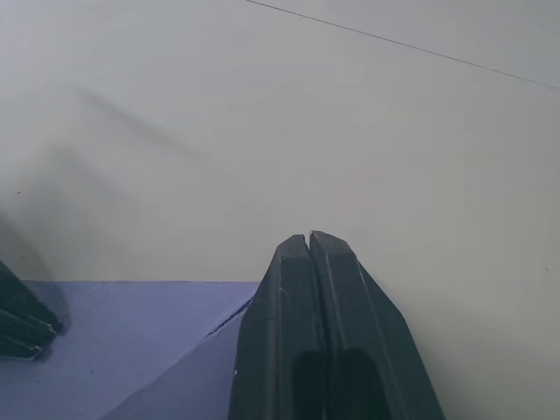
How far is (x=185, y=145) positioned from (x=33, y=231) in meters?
0.06

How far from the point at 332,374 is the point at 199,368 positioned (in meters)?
0.04

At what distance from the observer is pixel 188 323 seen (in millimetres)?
89

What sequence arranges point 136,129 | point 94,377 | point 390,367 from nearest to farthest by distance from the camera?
1. point 390,367
2. point 94,377
3. point 136,129

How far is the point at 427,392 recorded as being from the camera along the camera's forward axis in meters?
0.06

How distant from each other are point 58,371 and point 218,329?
0.141 feet

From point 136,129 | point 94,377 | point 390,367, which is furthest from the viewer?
point 136,129

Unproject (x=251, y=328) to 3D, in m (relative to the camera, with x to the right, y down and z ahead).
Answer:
(-0.005, 0.023, 0.064)

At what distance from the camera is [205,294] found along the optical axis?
0.09 m

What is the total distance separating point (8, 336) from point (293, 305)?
0.07 meters

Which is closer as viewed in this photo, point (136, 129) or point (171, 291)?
point (171, 291)

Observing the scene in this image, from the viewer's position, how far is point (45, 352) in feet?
0.29

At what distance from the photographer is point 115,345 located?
0.09 meters

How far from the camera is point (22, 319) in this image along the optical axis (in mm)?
86

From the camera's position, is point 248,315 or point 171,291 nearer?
point 248,315

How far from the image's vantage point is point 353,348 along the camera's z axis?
0.06 meters

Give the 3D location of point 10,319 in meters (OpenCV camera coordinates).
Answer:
(-0.067, 0.028, 0.084)

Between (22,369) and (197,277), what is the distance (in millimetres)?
50

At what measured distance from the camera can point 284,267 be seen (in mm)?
72

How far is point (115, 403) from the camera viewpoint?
8.0cm

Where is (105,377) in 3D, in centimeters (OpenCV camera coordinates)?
(-4.4, 4.3, 8.4)

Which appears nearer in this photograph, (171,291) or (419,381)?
(419,381)
